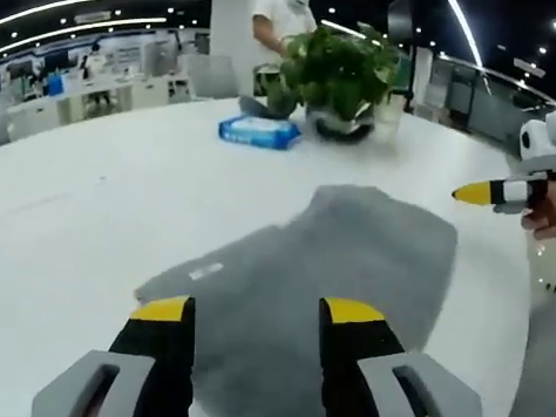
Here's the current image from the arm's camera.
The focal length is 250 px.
**I'd like the distance from the camera to the surface at (346, 309).
A. 430 mm
B. 103 mm
C. 51 mm
D. 211 mm**
B

**I'd like the distance from the camera to the surface at (306, 39).
A. 503 mm
B. 922 mm**
A

**I'd like the distance from the camera to the surface at (95, 197).
A. 552 mm
B. 1067 mm
C. 286 mm**
C

**I'd like the distance from the camera to the surface at (460, 184).
A. 472 mm
B. 727 mm**
A

**I'd like the distance from the camera to the surface at (155, 29).
A. 2327 mm
B. 4019 mm
C. 6941 mm**
B

**I'd like the distance from the camera to the surface at (333, 367).
A. 72 mm
B. 120 mm**
A

**Under 300 mm from the camera, the surface at (465, 168)?
A. Yes
B. No**
B

